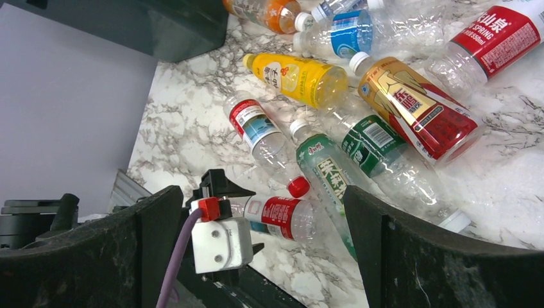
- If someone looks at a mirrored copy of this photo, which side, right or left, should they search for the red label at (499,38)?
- left
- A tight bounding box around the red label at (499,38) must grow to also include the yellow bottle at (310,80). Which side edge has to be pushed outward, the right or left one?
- left
